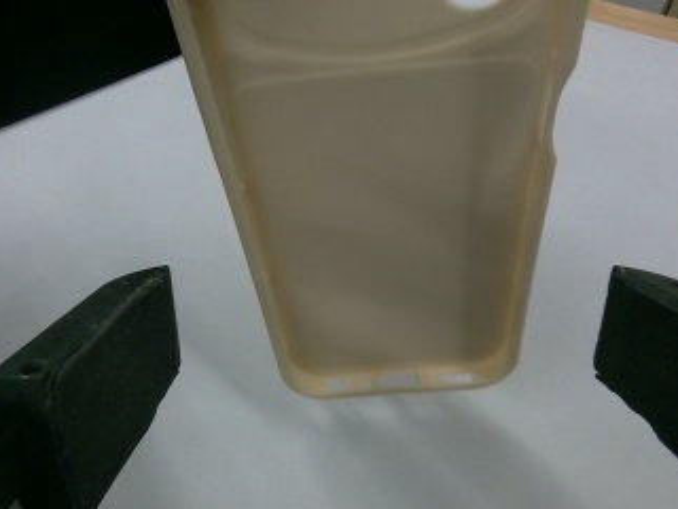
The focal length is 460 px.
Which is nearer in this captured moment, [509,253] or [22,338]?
[509,253]

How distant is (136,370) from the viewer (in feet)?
0.25

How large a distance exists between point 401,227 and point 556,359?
0.12 meters

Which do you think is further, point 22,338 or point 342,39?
point 22,338

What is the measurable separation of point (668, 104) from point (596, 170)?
95mm

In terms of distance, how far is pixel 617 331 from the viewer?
0.09 m

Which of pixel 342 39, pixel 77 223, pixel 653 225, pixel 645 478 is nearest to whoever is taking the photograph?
pixel 342 39

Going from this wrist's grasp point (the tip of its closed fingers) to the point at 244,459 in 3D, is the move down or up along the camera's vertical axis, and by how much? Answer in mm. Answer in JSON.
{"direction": "down", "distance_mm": 71}

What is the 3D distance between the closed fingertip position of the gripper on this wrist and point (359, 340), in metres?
0.04

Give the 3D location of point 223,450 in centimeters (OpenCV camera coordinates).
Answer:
(-4.6, 7.8, 18.2)

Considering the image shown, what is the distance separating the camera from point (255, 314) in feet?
0.73

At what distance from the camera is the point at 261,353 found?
0.687 ft

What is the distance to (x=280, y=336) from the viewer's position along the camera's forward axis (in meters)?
0.15

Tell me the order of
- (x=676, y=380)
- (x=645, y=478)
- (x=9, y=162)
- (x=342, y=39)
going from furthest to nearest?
(x=9, y=162)
(x=645, y=478)
(x=342, y=39)
(x=676, y=380)

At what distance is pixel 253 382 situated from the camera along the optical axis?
0.20 metres

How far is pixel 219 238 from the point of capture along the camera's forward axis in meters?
0.26

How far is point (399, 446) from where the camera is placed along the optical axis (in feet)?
0.58

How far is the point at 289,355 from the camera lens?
0.505ft

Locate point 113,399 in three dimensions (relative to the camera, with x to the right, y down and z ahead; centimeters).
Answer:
(-3.4, 2.2, 7.0)

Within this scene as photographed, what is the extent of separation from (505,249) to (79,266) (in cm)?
22.6

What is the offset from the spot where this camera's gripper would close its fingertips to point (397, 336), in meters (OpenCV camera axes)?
(0.009, 0.018, 0.036)

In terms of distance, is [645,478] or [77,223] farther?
[77,223]

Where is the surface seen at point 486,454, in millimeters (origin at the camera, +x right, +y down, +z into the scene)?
(56, 76, 173)

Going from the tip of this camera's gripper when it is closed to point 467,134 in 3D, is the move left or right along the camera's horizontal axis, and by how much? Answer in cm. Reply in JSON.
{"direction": "right", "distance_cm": 2.1}

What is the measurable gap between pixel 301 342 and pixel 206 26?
0.311 feet

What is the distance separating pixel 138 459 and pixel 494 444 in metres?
0.14

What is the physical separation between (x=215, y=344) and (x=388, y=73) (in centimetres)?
15.4
